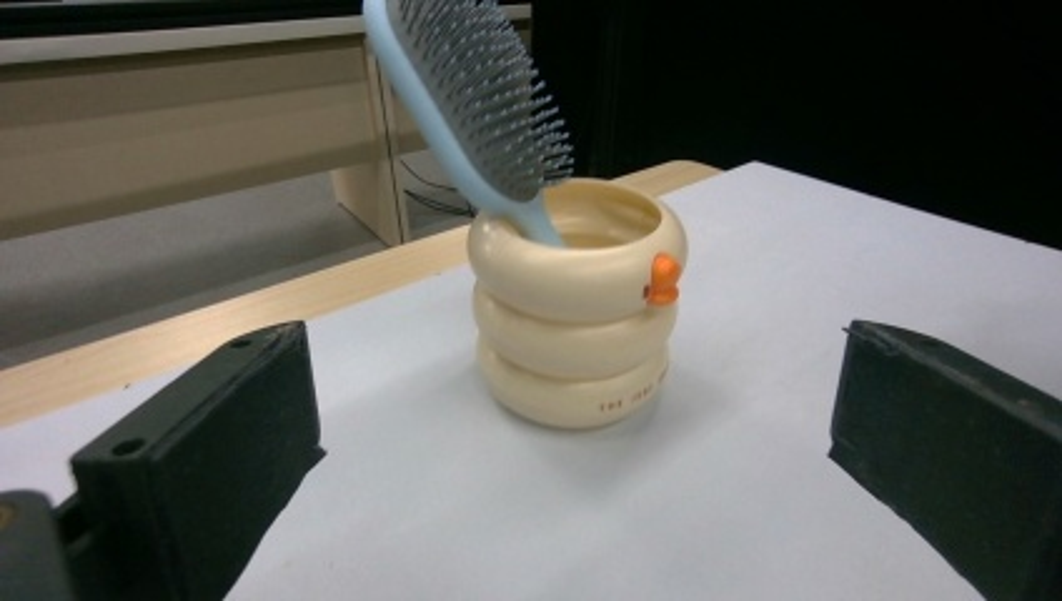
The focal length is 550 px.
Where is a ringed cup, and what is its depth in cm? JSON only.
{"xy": [577, 306], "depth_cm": 22.7}
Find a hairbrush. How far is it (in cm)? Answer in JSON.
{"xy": [477, 96], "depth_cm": 21.8}
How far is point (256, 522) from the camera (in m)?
0.07
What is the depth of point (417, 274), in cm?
45.1
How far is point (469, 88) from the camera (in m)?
0.22
